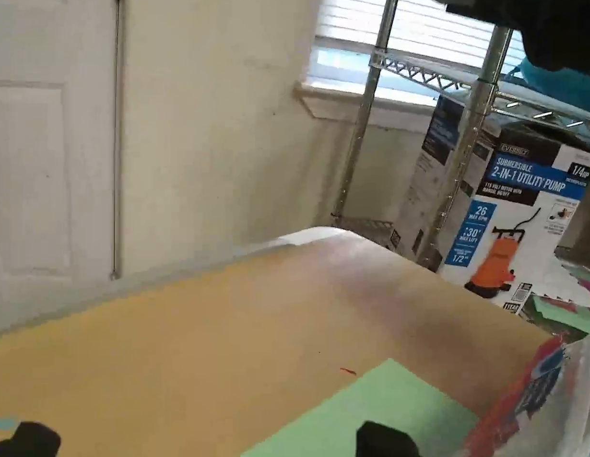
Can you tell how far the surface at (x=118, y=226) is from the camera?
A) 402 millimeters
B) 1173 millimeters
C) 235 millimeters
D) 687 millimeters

B) 1173 millimeters

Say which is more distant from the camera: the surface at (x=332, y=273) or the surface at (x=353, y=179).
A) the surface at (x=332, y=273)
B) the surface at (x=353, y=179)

B) the surface at (x=353, y=179)

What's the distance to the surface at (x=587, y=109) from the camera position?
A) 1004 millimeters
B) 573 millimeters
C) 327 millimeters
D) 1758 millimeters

A) 1004 millimeters

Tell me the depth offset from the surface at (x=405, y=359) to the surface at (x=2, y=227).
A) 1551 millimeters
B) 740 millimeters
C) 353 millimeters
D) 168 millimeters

B) 740 millimeters

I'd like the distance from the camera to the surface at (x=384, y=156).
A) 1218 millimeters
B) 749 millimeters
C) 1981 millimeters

A) 1218 millimeters

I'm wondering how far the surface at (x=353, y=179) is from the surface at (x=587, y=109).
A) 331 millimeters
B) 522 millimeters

B) 522 millimeters

